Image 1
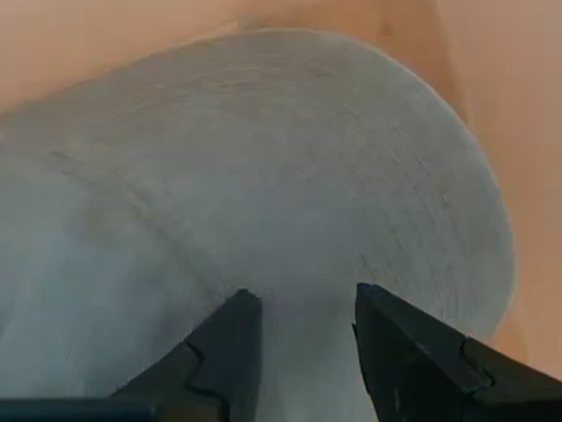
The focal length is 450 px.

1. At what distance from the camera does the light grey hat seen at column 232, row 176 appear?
Depth: 109 millimeters.
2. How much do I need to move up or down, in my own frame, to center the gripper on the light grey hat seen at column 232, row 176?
Jog 28 millimeters up.
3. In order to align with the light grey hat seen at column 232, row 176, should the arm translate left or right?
Easy: left.
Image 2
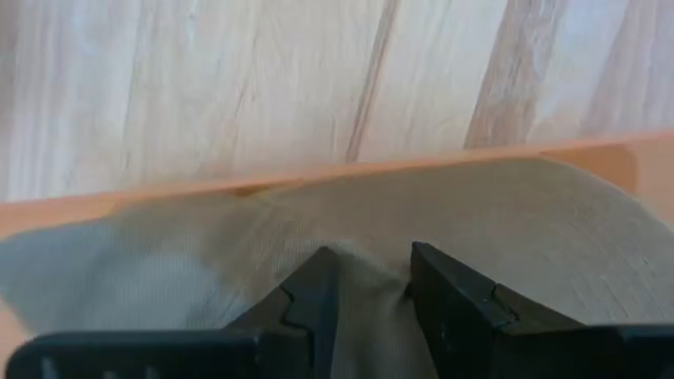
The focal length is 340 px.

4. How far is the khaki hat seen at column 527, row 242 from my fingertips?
About 55 millimeters.
